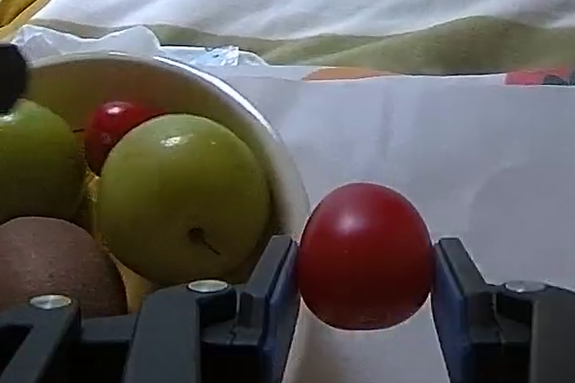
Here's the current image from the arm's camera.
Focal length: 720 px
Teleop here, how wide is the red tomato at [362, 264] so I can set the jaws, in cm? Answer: 2.5 cm.
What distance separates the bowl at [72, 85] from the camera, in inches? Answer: 10.9 in.
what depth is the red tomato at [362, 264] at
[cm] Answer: 13.1 cm.
